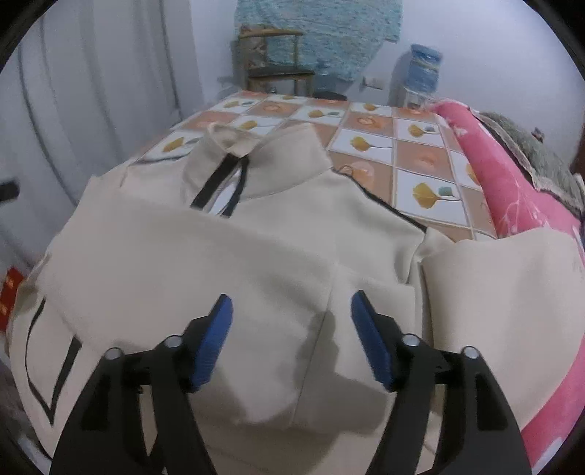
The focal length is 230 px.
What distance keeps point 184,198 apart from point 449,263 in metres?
0.260

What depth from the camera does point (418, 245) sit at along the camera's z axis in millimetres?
178

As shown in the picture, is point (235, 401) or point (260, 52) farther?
point (260, 52)

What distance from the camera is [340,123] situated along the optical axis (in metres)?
0.367

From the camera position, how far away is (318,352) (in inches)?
5.08

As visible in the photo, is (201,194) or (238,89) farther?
(238,89)

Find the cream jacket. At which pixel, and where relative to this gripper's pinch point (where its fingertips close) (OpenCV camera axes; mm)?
(227, 255), offset (-54, -25, 57)

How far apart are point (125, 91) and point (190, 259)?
1535 millimetres

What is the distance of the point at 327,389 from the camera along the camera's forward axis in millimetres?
113

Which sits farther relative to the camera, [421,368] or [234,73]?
[234,73]

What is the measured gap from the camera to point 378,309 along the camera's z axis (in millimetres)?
142

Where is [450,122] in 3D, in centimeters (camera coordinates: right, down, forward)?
(38.3, -28.6, 37.8)

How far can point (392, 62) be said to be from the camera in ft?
4.040

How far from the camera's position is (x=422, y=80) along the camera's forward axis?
1.120 meters

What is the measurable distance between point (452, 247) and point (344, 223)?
0.100m

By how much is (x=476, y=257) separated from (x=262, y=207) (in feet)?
0.651

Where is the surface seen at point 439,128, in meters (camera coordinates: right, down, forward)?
(0.301, -0.228, 0.338)

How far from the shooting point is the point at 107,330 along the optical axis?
137mm
